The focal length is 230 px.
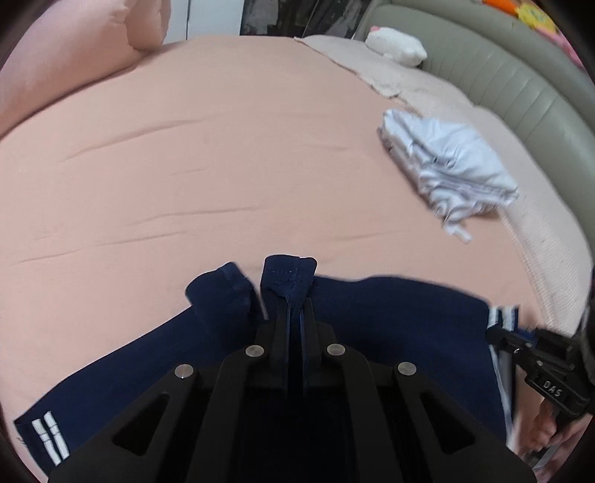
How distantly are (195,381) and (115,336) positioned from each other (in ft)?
0.39

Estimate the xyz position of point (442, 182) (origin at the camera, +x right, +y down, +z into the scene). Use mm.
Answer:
(170, -74, 214)

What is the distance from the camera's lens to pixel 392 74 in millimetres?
481

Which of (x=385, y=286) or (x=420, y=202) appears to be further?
(x=420, y=202)

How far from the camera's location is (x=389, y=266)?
192mm

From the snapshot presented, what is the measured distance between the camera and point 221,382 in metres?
0.06

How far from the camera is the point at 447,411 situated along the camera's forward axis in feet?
0.14

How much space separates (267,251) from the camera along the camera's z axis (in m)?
0.18

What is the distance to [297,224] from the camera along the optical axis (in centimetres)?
19.8

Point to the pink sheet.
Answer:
[222,148]

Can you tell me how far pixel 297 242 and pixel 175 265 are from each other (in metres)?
0.10

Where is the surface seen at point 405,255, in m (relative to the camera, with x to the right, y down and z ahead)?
(0.107, 0.007, 0.200)

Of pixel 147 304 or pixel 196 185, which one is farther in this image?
pixel 196 185

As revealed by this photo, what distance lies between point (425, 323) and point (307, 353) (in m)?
0.11

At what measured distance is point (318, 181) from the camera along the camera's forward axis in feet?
0.75

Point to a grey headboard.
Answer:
(501,74)

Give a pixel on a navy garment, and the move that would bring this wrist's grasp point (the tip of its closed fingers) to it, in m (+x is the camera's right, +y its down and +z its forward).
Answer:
(391, 319), offset (0.066, 0.014, 0.010)

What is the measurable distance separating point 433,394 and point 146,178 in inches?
10.64

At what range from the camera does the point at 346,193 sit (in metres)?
0.23
